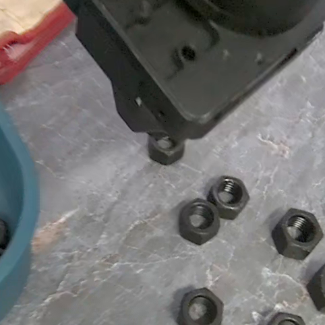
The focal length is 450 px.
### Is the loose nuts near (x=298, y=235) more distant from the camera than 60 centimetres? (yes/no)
no

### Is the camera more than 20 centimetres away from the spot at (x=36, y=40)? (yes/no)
yes

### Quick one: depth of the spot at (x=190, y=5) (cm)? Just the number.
13.1

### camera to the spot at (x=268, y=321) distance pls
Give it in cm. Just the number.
23.1

